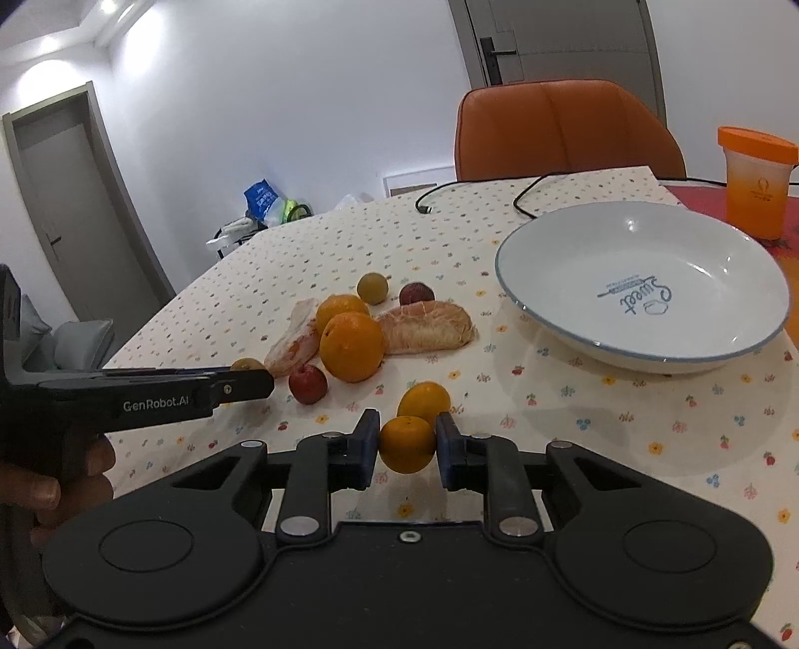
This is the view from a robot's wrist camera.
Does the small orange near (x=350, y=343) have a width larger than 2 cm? yes
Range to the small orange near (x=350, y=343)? about 21.2 cm
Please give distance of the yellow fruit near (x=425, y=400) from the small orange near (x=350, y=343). about 6.0 cm
